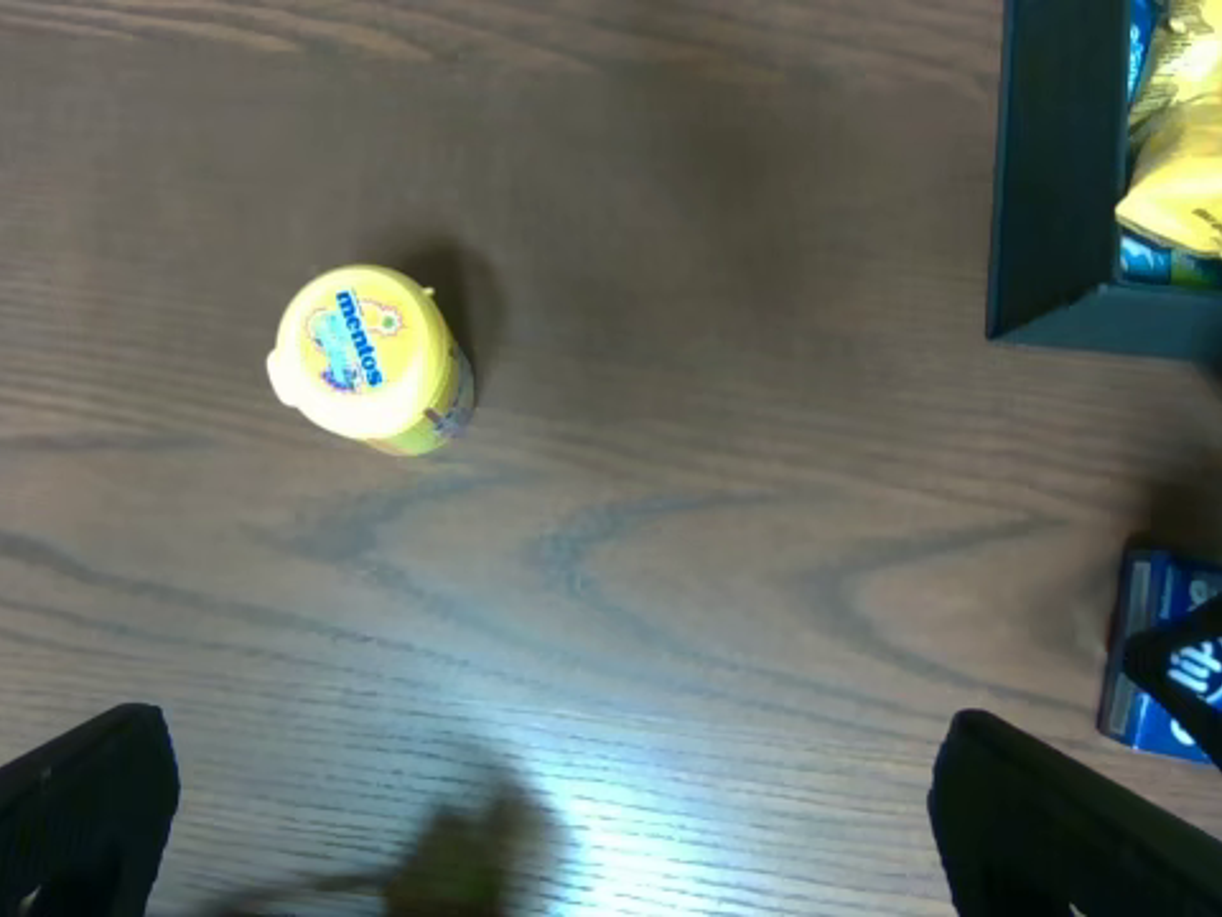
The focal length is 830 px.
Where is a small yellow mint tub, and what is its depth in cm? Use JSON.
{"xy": [367, 360], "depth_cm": 26.2}
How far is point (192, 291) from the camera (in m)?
0.36
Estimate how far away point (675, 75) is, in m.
0.36
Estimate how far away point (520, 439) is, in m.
0.35
